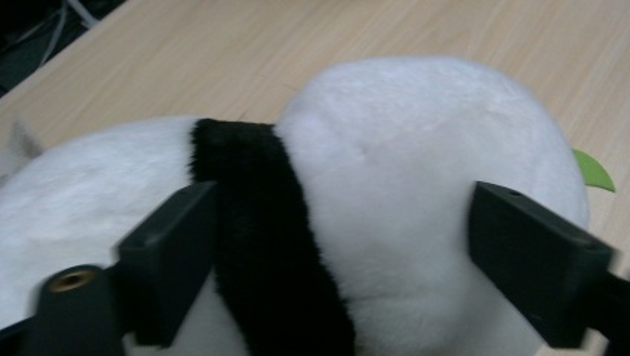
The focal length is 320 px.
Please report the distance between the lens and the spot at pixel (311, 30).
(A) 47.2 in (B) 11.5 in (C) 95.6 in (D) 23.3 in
B
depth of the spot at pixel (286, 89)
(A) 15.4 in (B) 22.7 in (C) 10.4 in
C
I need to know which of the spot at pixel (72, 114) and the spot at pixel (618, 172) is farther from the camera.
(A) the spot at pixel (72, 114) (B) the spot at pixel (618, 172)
A
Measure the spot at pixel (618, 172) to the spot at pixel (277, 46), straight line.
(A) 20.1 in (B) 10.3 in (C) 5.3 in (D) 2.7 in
B
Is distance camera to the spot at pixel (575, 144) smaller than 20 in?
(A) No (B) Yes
B
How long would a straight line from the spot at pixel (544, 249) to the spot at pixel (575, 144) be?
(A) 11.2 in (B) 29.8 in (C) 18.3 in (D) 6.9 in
D
